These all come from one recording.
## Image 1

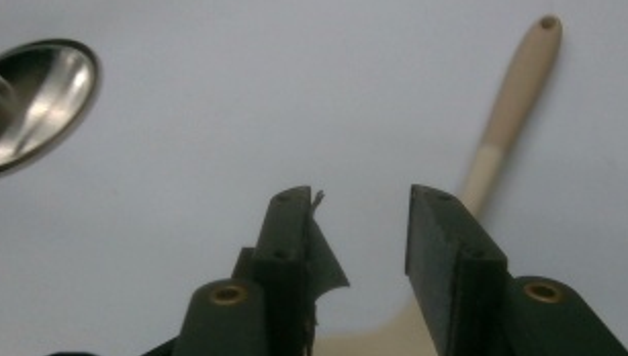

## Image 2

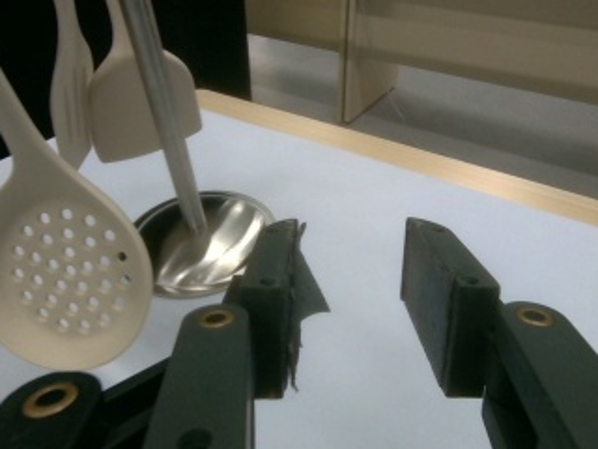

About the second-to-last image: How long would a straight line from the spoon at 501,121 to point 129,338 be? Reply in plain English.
The actual distance between the spoon at 501,121 and point 129,338 is close to 9 inches.

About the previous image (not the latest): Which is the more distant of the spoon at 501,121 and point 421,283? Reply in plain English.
Depth comparison of the spoon at 501,121 and point 421,283: the farther is the spoon at 501,121.

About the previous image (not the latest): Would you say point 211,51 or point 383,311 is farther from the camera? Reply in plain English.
From the camera's viewpoint, the farther of point 211,51 and point 383,311 is point 211,51.

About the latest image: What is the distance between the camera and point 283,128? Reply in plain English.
Seen from the camera, point 283,128 lies at a depth of 23 inches.

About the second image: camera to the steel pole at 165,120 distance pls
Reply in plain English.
The steel pole at 165,120 has a depth from the camera of 12 inches.

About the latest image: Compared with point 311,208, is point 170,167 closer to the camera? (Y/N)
Y

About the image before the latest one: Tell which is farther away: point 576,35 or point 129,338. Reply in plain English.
Between point 576,35 and point 129,338, the greater distance from the camera belongs to point 576,35.

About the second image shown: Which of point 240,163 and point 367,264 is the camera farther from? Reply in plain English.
Seen from the camera, of point 240,163 and point 367,264 the further one is point 240,163.

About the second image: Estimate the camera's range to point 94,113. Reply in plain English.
Measured from the camera, point 94,113 is 12 inches away.

